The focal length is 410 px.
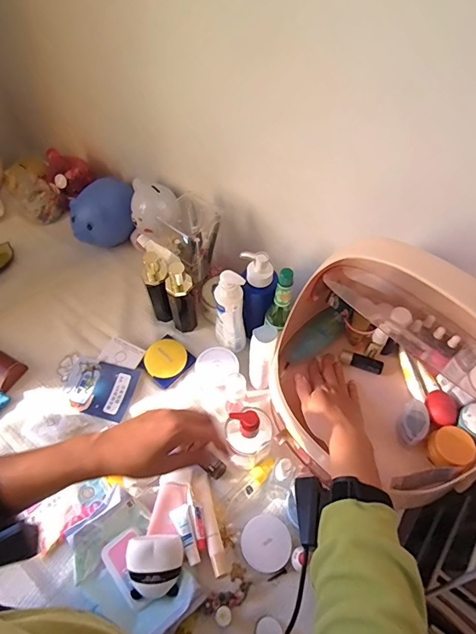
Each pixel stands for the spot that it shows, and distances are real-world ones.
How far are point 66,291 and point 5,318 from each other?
12.6 centimetres

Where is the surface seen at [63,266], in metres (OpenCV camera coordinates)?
(-0.384, -0.111, 0.901)

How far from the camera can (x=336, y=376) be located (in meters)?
0.620

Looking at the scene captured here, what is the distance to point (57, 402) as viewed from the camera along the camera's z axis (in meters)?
0.738

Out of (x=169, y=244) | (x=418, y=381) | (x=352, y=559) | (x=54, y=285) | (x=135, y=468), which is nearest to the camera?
(x=352, y=559)

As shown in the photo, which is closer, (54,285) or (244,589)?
(244,589)

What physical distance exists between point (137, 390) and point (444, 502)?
2.416ft

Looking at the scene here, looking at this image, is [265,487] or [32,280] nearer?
[265,487]

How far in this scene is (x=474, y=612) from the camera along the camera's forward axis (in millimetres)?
783

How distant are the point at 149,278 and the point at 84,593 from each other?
0.466 meters

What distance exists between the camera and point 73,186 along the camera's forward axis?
3.031 feet

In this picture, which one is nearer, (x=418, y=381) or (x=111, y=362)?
(x=418, y=381)

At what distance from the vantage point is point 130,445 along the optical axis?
0.418 meters

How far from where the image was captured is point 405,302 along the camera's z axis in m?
0.663

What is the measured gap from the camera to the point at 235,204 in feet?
2.463

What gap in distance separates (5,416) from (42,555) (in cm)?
24.0

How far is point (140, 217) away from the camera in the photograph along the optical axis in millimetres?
840

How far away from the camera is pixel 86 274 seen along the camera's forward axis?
88.9 cm

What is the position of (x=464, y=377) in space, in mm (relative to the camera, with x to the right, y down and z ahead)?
(299, 78, 551)

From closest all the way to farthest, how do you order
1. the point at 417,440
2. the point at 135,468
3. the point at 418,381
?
the point at 135,468
the point at 417,440
the point at 418,381

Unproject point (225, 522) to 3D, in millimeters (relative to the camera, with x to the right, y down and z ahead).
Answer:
(-18, 307, 633)

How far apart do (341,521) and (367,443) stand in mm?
126

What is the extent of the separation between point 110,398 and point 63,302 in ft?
0.850
